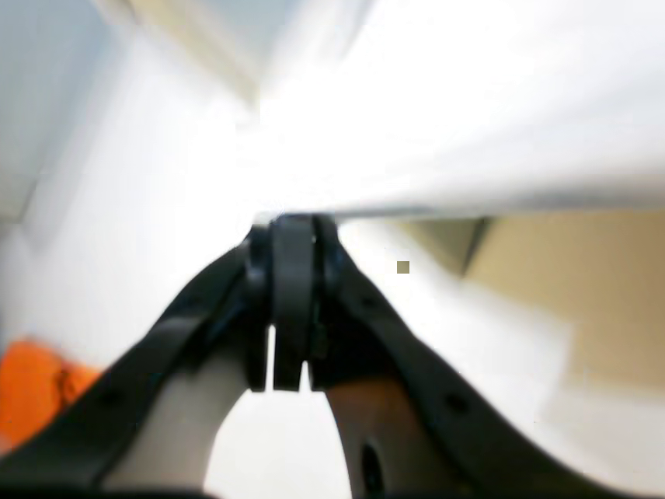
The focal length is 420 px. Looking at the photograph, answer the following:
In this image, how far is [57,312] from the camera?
2.445ft

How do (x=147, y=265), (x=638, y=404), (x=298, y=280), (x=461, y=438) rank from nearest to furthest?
1. (x=461, y=438)
2. (x=298, y=280)
3. (x=638, y=404)
4. (x=147, y=265)

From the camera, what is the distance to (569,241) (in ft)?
1.465

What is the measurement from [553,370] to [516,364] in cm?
3.1

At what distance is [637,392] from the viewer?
0.375 meters

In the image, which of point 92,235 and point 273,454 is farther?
point 92,235

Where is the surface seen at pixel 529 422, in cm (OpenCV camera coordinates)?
(17.6, 15.6, 39.4)

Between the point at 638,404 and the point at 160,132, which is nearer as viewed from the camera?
the point at 638,404

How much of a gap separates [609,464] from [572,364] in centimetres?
8.3

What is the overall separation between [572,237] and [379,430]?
1.435 ft

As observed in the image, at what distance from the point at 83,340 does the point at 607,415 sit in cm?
72.9

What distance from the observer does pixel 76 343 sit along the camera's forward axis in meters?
0.689

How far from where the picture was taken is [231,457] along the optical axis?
49.6 centimetres

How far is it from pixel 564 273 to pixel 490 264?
0.068 meters

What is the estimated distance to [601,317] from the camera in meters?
0.408

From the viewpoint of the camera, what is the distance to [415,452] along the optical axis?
0.213 ft

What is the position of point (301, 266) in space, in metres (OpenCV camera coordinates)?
(-0.007, 0.004, 0.097)

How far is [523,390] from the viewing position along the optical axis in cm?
40.4

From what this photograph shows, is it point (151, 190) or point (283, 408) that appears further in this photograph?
point (151, 190)

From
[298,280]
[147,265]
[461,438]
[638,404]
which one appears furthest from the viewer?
[147,265]

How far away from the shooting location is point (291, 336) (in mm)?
98

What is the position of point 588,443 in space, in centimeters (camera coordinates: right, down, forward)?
(21.5, 16.5, 37.3)
